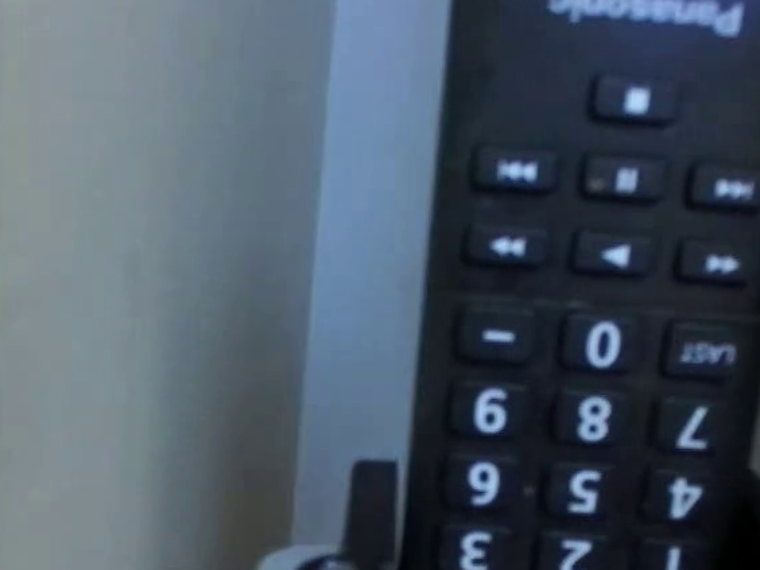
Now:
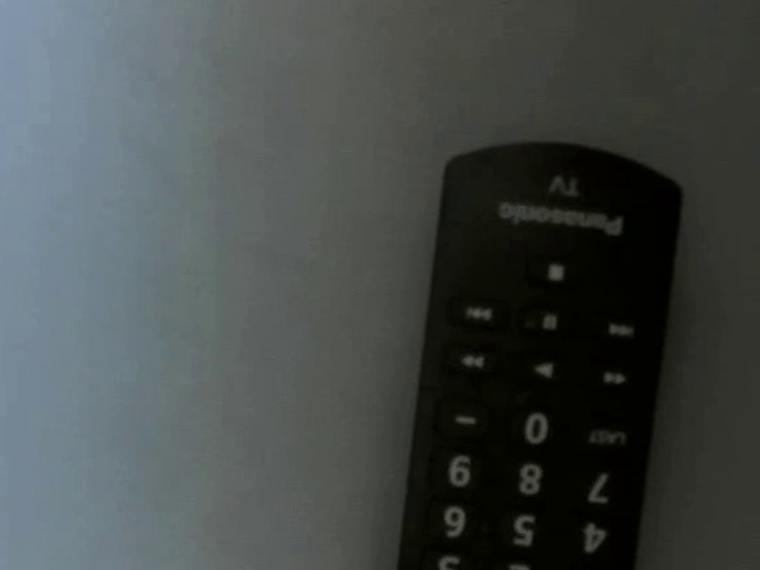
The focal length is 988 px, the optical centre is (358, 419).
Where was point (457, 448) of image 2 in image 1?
moved
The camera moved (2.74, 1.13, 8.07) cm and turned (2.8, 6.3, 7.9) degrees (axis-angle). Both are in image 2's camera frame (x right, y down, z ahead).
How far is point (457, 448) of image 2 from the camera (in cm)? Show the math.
Match in image 1: it moved, so can't triangulate
Estimated depth ≈ 20.6 cm
